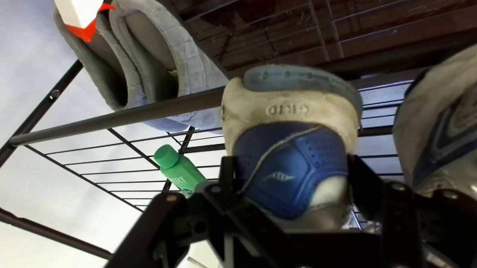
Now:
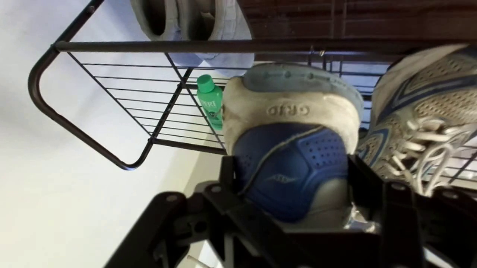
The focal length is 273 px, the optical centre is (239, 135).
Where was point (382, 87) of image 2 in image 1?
[405, 126]
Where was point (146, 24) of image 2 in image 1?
[111, 96]
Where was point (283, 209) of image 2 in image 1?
moved
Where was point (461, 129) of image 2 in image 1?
out of view
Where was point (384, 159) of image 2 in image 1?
hidden
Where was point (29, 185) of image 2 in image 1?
out of view
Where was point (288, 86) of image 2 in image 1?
moved
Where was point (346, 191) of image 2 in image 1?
on the gripper
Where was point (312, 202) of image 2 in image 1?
moved
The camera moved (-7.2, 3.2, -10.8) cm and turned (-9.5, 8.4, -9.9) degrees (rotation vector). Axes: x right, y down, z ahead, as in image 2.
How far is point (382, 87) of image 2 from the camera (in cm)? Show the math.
Match in image 1: (405, 126)
Lens distortion: small
With the camera's turn undone = (405, 126) rotated by (9.5, -8.4, 9.9) degrees = (359, 106)
Parallax in x = 359 - 382 = -23 px
Pixels from centre = 359 - 239 = 120 px
Depth = (focal length · move right - pixels from centre · move ahead) / parallax = (273 · (-7.2) - 120 · (-10.8)) / (-23) = (-1965.6 - (-1296)) / (-23) = -669.6 / (-23) = 29.1 cm
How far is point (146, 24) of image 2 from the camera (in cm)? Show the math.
Match in image 1: (111, 96)
Lens distortion: small
With the camera's turn undone = (111, 96) rotated by (9.5, -8.4, 9.9) degrees = (65, 14)
Parallax in x = 65 - 146 = -81 px
Pixels from centre = 65 - 239 = -174 px
Depth = (focal length · move right - pixels from centre · move ahead) / parallax = (273 · (-7.2) - (-174) · (-10.8)) / (-81) = (-1965.6 - 1879.2) / (-81) = -3844.8 / (-81) = 47.5 cm
